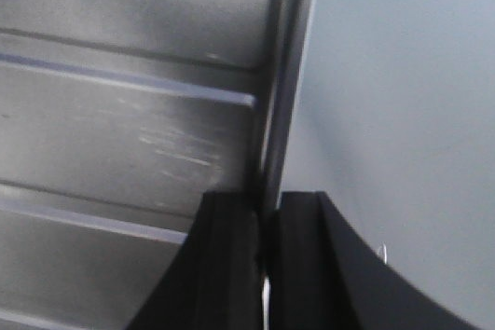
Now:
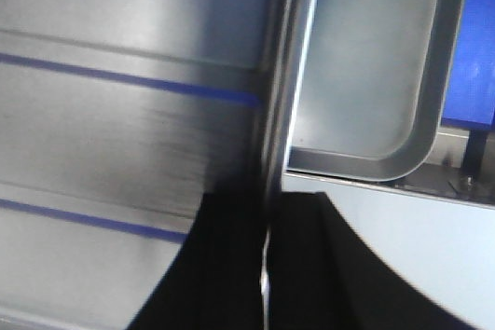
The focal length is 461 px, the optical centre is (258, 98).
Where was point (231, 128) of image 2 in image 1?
[233, 131]
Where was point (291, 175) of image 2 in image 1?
[292, 174]
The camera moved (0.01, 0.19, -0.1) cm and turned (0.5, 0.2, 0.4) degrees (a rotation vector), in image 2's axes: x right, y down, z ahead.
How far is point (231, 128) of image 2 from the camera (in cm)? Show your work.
Same point in image 1: (233, 131)
Lens distortion: small
Without the rotation = (233, 131) rotated by (-0.5, -0.2, -0.4) degrees = (232, 135)
Disparity in y = 135 - 128 = 7 px, too small to triangulate
Depth ≈ 12.0 cm
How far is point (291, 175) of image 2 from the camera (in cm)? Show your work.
Same point in image 1: (292, 174)
Lens distortion: small
Without the rotation = (292, 174) rotated by (-0.5, -0.2, -0.4) degrees = (291, 178)
Disparity in y = 178 - 175 = 3 px, too small to triangulate
Depth ≈ 27.7 cm
